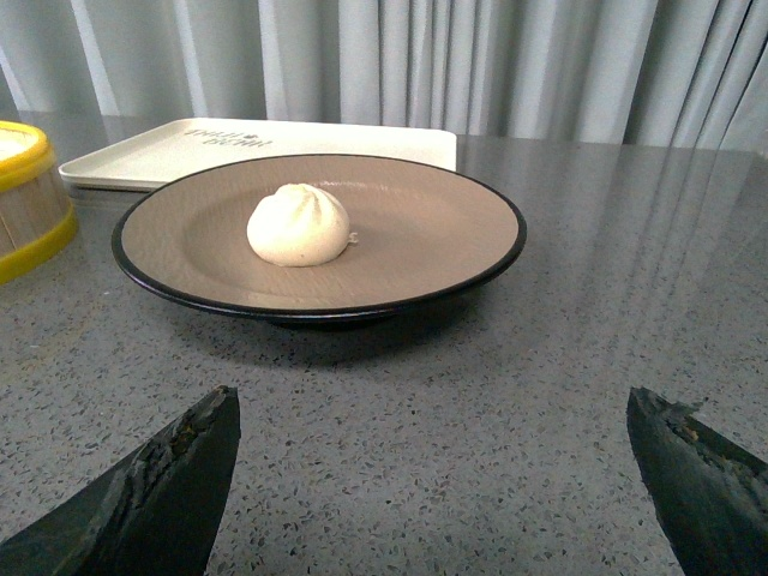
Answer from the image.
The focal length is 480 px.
What's the range from the camera to the flat cream tray at pixel (x=156, y=150), in millimetres? Leave out the unit. -> 579
More than 40 mm wide: is that true of the cream-white pleated bun at pixel (x=299, y=225)? Yes or no? -> yes
Give me the depth of the cream-white pleated bun at pixel (x=299, y=225). (in millimetres) Leave out the unit. -> 251
Not the pixel distance, the real one: how far is the flat cream tray at pixel (x=156, y=150) from the black-rimmed plate at pixel (x=420, y=228), in millimetres? Leave out the unit. -> 426
Work out how far the black-rimmed plate at pixel (x=420, y=228) is from the camera's viewpoint. (in millimetres) Leave out the unit. -> 309
